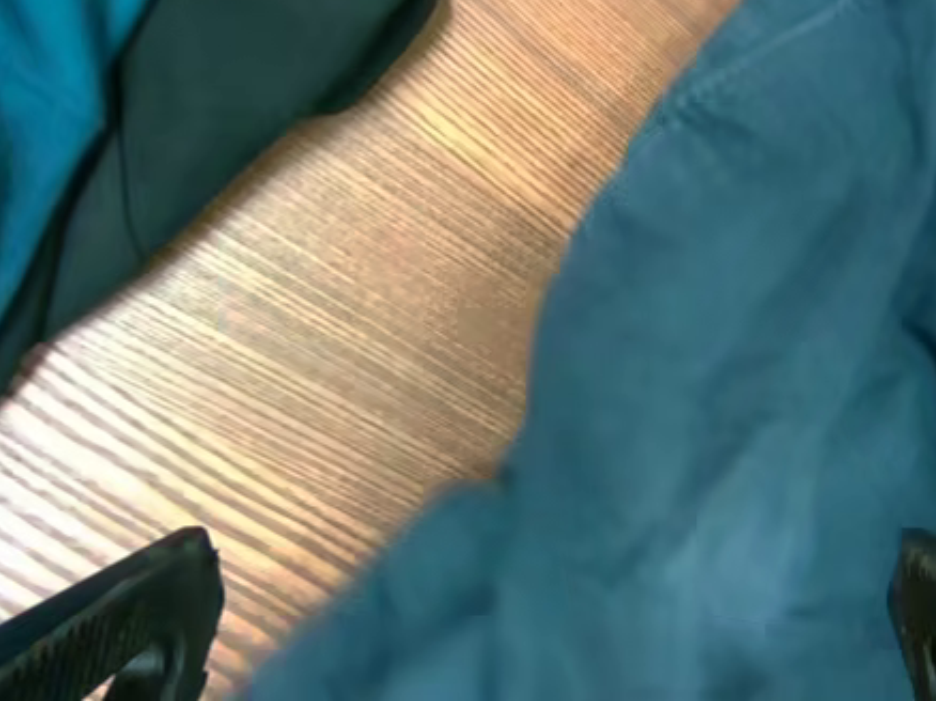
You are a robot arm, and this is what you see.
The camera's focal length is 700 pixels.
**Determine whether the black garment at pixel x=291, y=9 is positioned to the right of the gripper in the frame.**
no

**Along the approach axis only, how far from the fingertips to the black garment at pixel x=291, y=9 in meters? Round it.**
about 0.14 m

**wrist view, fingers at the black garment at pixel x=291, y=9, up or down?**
up

